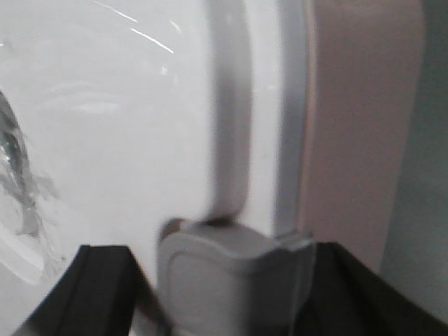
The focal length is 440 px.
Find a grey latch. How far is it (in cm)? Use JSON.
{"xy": [234, 284], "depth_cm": 8.6}
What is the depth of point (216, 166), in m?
0.091
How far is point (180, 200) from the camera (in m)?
0.100
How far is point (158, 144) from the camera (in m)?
0.102
